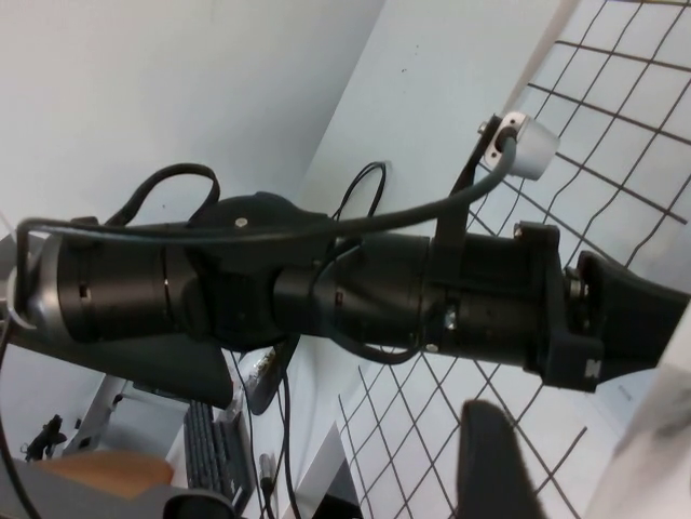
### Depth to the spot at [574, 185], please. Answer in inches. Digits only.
19.7

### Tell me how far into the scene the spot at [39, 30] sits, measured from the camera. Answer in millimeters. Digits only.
1051

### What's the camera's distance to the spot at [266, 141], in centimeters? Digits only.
121.0

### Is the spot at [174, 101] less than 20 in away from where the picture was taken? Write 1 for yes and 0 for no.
0

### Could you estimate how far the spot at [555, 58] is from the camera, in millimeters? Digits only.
594

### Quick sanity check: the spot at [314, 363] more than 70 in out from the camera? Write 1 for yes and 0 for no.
0

